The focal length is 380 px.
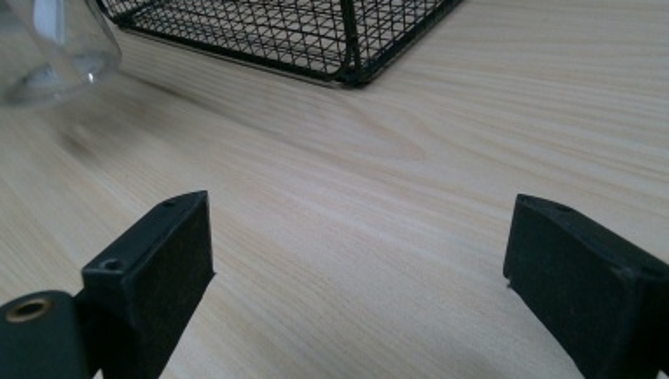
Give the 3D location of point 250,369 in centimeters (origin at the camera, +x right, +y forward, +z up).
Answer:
(-2.8, 12.4, -5.9)

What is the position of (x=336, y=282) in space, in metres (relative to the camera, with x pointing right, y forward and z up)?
(0.001, 0.141, -0.034)

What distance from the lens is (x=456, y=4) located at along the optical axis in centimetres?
28.0

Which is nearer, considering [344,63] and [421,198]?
[421,198]

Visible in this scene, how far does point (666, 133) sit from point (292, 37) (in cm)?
23.4

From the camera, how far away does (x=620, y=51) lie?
0.679 ft

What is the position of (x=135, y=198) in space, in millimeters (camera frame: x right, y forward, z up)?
(-104, 194, -5)

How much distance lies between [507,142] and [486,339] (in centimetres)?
9.4

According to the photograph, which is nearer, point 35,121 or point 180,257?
point 180,257

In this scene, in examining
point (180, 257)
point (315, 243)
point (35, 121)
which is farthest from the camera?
point (35, 121)

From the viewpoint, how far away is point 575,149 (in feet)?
0.54

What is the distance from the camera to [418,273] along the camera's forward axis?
0.452ft

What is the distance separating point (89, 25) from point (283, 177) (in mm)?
133

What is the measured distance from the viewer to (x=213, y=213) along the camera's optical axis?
17.7 cm

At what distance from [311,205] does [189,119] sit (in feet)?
0.39

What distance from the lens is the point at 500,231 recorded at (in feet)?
0.47

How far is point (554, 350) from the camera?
0.373 ft

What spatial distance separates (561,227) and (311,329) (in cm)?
8.5

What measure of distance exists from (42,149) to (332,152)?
0.662 feet

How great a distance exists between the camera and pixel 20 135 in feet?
0.87

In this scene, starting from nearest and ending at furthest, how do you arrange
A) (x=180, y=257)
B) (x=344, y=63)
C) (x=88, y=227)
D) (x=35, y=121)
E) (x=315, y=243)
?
1. (x=180, y=257)
2. (x=315, y=243)
3. (x=88, y=227)
4. (x=344, y=63)
5. (x=35, y=121)

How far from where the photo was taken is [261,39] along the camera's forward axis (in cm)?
29.7

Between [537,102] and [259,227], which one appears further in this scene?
[537,102]
